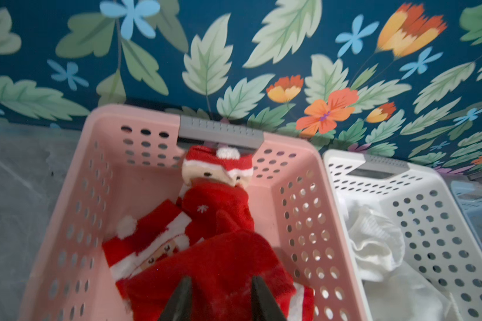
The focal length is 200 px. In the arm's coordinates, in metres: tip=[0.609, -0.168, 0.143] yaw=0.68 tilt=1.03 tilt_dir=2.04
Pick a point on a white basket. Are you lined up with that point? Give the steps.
White basket: at (404, 190)
Going straight down, the gripper lands at: (186, 292)
Offset right in the image: about 0.311 m
Offset up in the image: about 0.128 m
Image right, in the arm's axes = (cos(yaw), sin(yaw)) = (cos(0.68), sin(0.68)) = (0.778, 0.629)
Image up, in the arm's axes = (-sin(yaw), cos(yaw)) = (-0.629, 0.778)
Move = offset right * image right + offset up * image up = 0.311 * (0.778, 0.629) + 0.128 * (-0.629, 0.778) = (0.161, 0.295) m
Target = tip + move = (0.609, -0.168) + (0.161, 0.295) = (0.770, 0.127) m
Length of the move = sqrt(0.161^2 + 0.295^2) = 0.336 m
Lined up (within 0.02 m)? 0.336 >= 0.02, so no
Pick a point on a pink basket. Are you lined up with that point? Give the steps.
Pink basket: at (124, 170)
Going straight down, the gripper lands at: (186, 292)
Offset right in the image: about -0.077 m
Offset up in the image: about 0.105 m
Image right, in the arm's axes = (cos(yaw), sin(yaw)) = (cos(0.68), sin(0.68)) = (0.778, 0.629)
Image up, in the arm's axes = (-sin(yaw), cos(yaw)) = (-0.629, 0.778)
Move = offset right * image right + offset up * image up = -0.077 * (0.778, 0.629) + 0.105 * (-0.629, 0.778) = (-0.126, 0.033) m
Target = tip + move = (0.609, -0.168) + (-0.126, 0.033) = (0.483, -0.135) m
Length of the move = sqrt((-0.126)^2 + 0.033^2) = 0.130 m
Lined up (within 0.02 m)? 0.130 >= 0.02, so no
